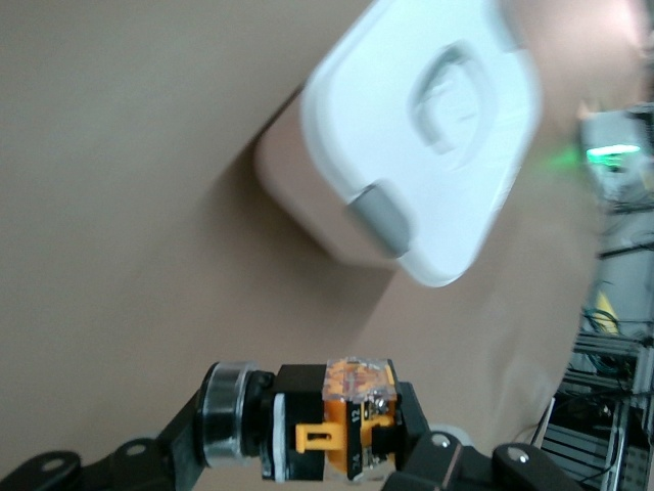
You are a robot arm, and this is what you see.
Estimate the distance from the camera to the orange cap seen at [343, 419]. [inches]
Roughly 4.8 in

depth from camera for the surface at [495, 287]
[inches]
Roughly 27.6 in

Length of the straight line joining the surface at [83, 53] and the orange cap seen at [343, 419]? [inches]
Roughly 14.9 in

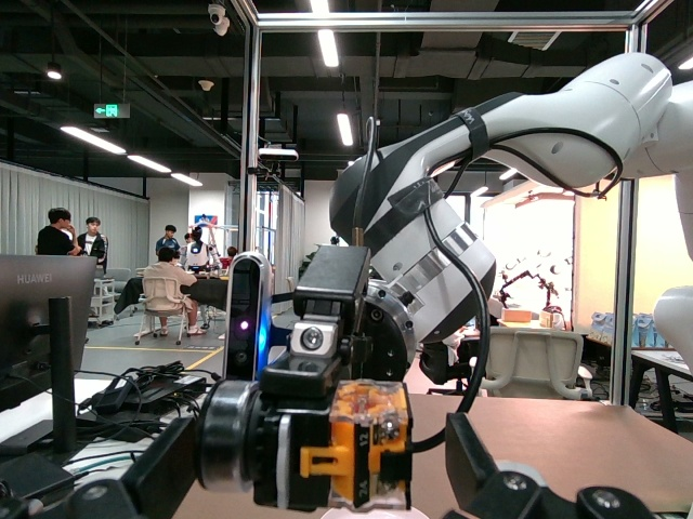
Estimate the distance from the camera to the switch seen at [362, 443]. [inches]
Roughly 5.5 in

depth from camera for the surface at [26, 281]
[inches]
Roughly 32.5 in

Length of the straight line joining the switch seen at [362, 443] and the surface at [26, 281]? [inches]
Roughly 37.2 in

